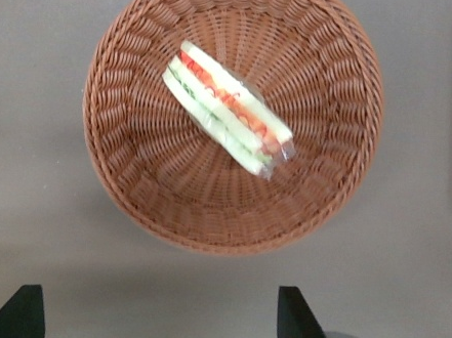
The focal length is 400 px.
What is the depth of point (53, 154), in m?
0.46
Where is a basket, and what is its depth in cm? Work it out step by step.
Location: (266, 20)
Edge pixels: (84, 107), (382, 107)
Apparent size = 382 - 84 = 298 px
True size ≈ 28.7 cm
Depth = focal length * true size / apparent size = 400 * 28.7 / 298 = 38.5 cm
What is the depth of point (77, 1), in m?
0.41
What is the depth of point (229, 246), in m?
0.43
